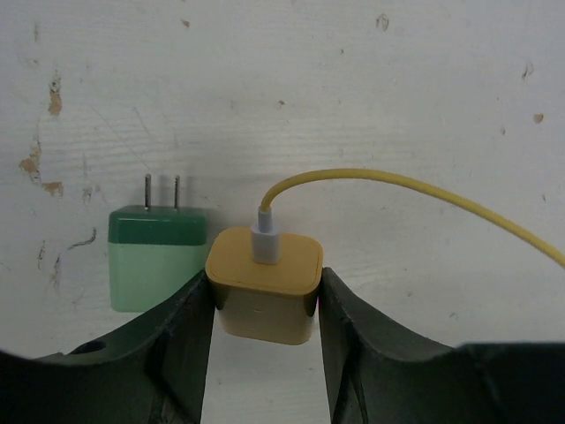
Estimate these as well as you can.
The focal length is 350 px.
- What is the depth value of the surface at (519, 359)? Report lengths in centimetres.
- 3.3 centimetres
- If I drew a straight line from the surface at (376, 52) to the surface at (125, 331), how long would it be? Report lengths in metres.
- 0.169 metres
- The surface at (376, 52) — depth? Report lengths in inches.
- 7.0 inches
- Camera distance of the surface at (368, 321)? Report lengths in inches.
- 3.4 inches
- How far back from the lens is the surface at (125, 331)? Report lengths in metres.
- 0.082 metres
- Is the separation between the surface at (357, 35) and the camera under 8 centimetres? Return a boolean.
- False
